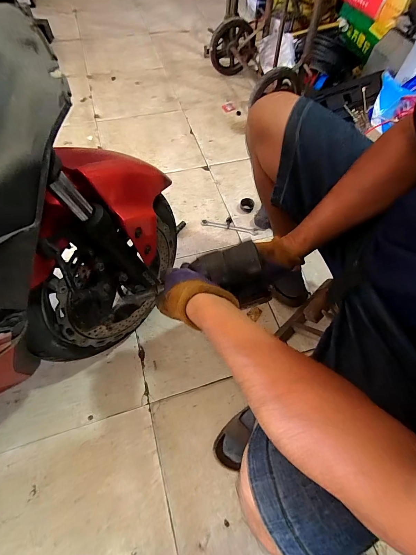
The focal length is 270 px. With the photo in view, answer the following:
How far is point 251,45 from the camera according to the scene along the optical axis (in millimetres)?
1321

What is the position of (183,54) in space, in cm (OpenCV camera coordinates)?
(-13.6, -127.3, 152.7)

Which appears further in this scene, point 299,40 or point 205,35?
point 205,35

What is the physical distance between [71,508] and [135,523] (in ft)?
0.47

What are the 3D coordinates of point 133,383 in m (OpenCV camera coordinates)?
(-0.194, 0.277, 0.708)

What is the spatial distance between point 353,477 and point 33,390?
0.76m

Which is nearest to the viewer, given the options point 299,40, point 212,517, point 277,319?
point 212,517

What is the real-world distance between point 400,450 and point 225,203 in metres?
0.93

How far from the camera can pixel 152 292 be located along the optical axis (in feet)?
1.43

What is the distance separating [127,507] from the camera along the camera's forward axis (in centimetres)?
59.5

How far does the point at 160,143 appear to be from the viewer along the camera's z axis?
3.743ft

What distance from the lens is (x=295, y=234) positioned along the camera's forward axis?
435 millimetres

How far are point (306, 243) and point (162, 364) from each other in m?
0.51

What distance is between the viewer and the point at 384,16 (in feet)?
4.04

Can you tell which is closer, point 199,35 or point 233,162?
point 233,162

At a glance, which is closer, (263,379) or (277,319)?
(263,379)

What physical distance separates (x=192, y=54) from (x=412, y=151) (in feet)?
5.40

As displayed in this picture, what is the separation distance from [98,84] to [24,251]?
1468 mm

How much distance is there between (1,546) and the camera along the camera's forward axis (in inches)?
21.88

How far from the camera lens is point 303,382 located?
0.23 meters

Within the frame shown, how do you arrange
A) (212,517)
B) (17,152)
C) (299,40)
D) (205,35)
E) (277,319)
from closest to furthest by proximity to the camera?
(17,152), (212,517), (277,319), (299,40), (205,35)

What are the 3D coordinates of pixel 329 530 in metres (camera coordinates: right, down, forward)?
(0.099, 0.206, 0.218)

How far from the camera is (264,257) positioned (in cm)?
43.1
